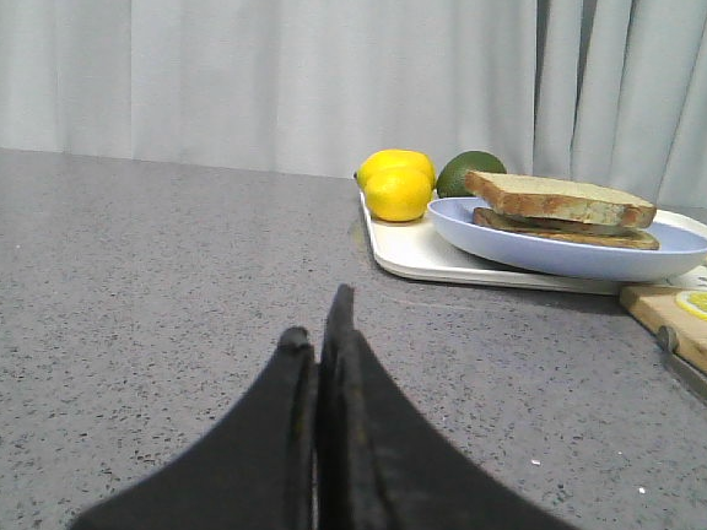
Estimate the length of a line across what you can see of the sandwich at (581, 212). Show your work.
Actual size ≈ 13.3 cm
Edges: (483, 199), (651, 222)
Size in the image = sqrt((651 - 483)^2 + (222 - 199)^2) = 170 px
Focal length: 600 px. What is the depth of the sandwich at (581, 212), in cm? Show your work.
Depth = focal length * actual size / size in the image = 600 * 13.3 / 170 = 46.9 cm
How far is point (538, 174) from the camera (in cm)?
80.4
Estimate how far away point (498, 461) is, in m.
0.265
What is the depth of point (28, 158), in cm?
73.9
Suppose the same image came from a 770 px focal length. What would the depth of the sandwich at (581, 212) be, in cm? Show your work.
Depth = focal length * actual size / size in the image = 770 * 13.3 / 170 = 60.2 cm
